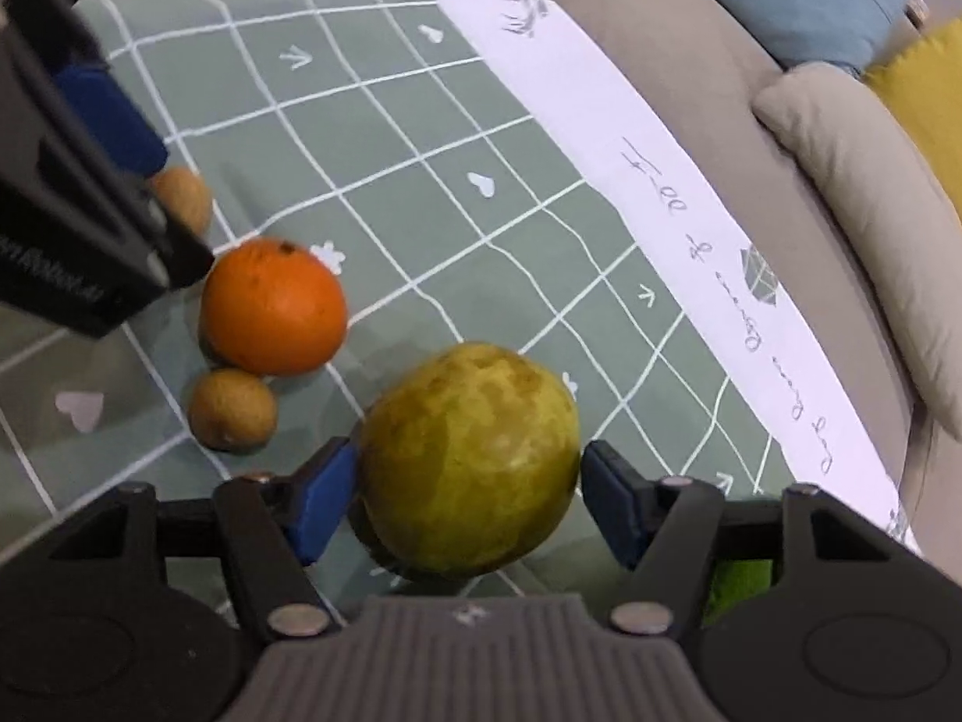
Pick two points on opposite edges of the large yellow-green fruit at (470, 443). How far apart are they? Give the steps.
True size ~ 6.4 cm
Opposite edges: (470, 343), (470, 574)
Size in the image = 574 - 343 = 231 px
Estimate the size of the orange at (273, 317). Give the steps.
True size ~ 3.8 cm
Opposite edges: (266, 374), (283, 240)
Size in the image = sqrt((283 - 266)**2 + (374 - 240)**2) = 135 px
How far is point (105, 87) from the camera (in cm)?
13.0
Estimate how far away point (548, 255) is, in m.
0.27
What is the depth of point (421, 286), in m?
0.22
